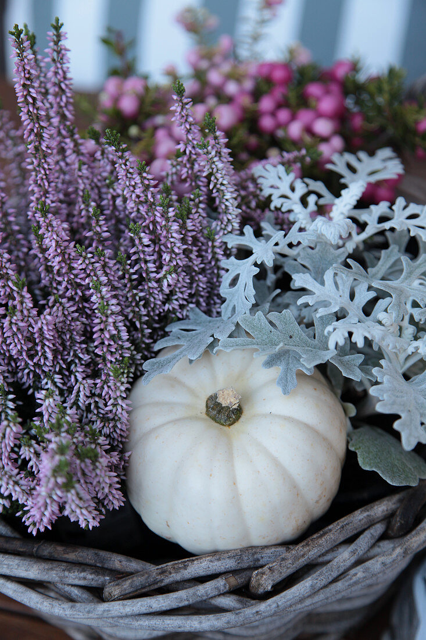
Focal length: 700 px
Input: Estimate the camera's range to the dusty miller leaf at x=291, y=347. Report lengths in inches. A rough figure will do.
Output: 12 in
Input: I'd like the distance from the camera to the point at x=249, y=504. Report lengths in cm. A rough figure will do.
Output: 29 cm
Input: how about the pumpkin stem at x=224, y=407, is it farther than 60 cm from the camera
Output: no
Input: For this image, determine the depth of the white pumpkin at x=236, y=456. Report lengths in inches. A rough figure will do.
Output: 12 in
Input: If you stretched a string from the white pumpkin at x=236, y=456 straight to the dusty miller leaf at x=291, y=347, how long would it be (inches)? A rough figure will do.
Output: 2 in
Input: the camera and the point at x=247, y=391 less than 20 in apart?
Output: yes
